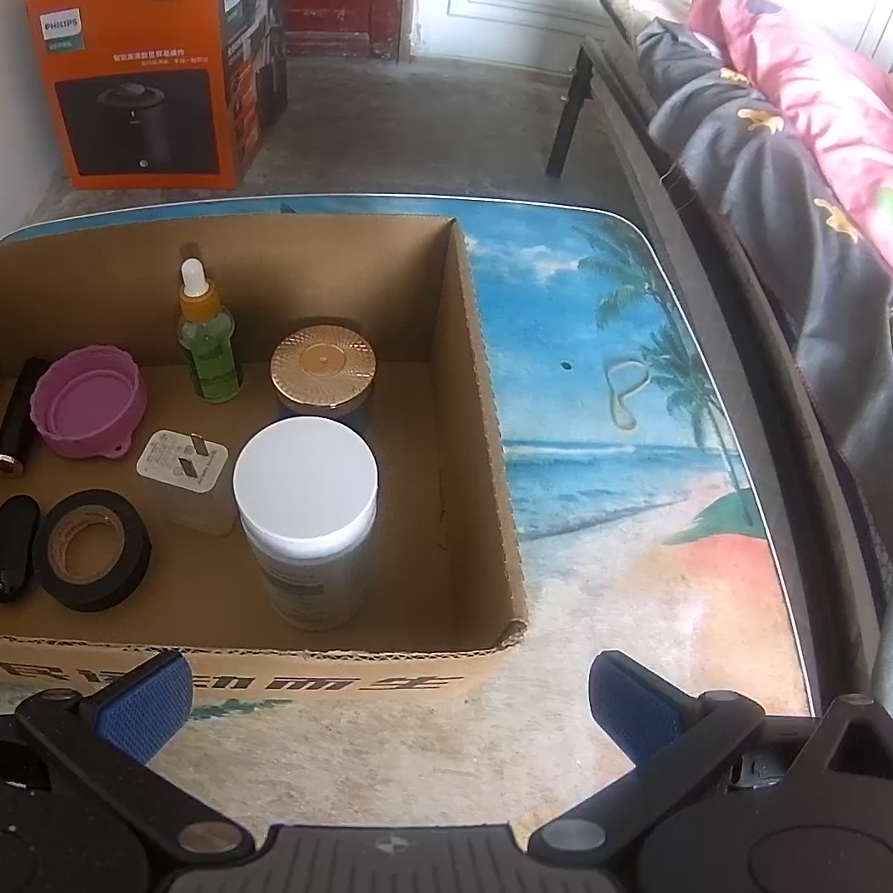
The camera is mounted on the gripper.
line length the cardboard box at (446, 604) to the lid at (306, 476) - 119 mm
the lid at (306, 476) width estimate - 48 mm
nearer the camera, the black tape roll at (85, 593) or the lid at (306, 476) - the lid
